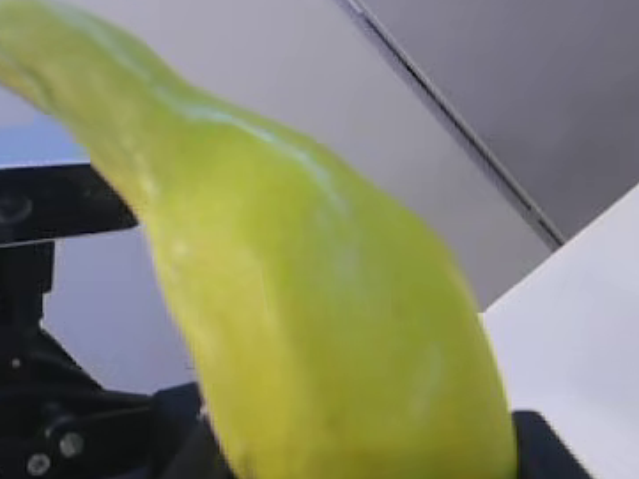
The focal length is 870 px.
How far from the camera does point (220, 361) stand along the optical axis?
95 millimetres

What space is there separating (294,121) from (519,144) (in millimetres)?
349

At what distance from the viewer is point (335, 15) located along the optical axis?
1202 millimetres

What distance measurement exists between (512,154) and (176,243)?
4.165 ft

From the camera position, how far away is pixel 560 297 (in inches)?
28.63

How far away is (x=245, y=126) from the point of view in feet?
0.341

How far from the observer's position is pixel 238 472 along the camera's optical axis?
97 mm

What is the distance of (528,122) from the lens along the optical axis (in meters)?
1.310

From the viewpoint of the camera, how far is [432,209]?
132.6cm

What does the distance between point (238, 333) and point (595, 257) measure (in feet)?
2.240

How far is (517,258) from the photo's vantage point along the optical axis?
4.516 feet

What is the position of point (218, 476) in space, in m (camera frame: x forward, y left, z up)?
(0.096, 0.011, -0.026)

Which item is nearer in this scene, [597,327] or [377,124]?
[597,327]

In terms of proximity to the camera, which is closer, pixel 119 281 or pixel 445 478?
pixel 445 478

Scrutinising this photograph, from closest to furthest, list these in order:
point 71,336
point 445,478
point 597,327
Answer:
point 445,478
point 597,327
point 71,336

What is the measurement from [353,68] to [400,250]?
116.3cm

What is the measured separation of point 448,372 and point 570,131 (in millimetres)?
1307

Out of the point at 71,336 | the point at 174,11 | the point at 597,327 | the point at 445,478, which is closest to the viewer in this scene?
the point at 445,478

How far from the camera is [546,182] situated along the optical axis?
1351 mm

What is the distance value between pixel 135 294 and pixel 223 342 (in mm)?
1253

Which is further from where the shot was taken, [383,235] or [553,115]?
[553,115]

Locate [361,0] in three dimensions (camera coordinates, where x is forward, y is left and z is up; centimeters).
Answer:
(120.7, -5.9, 33.1)

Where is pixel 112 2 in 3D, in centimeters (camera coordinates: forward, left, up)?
(116.5, 26.9, 31.0)
